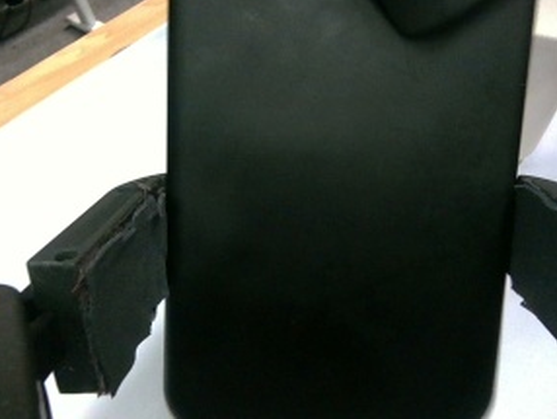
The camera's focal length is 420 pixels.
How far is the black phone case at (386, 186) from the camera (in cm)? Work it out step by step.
True span ~ 6.9 cm
Edge pixels: (169, 183), (510, 188)
Span in pixels = sqrt((510 - 169)**2 + (188 - 183)**2) = 341 px
Depth = focal length * true span / span in pixels = 420 * 6.9 / 341 = 8.5 cm
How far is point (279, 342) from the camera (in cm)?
9.0
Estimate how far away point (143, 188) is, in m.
0.091
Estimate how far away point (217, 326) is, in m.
0.090
